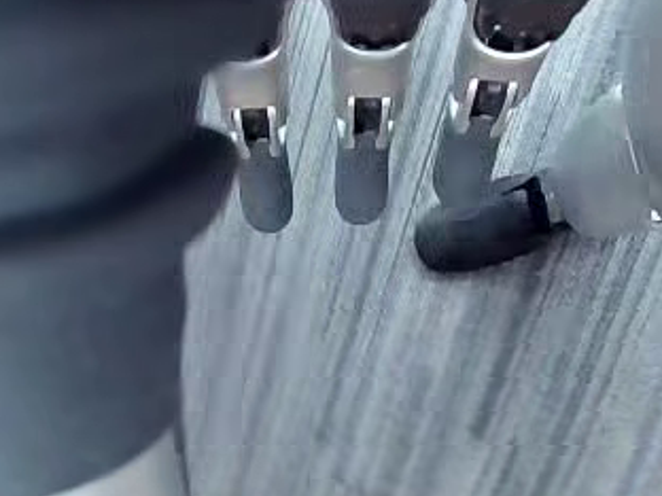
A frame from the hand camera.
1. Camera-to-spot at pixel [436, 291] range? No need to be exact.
24in
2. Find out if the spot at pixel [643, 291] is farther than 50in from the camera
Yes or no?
no
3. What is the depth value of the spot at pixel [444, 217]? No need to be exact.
23in
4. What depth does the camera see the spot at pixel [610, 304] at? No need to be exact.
23in
